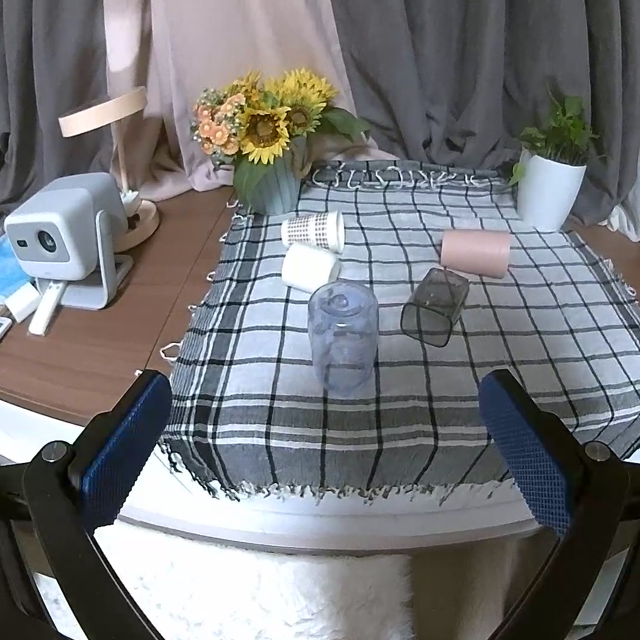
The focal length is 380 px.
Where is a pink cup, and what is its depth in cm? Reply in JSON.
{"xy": [474, 252], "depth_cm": 53.3}
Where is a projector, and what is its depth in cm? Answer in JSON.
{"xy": [58, 232], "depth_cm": 41.8}
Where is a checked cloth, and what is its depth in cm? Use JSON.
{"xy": [542, 340], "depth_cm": 44.3}
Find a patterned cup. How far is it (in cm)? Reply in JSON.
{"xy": [312, 230], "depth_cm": 58.7}
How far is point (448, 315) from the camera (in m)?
0.484
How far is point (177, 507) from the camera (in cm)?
53.8
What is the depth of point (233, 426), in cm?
36.8
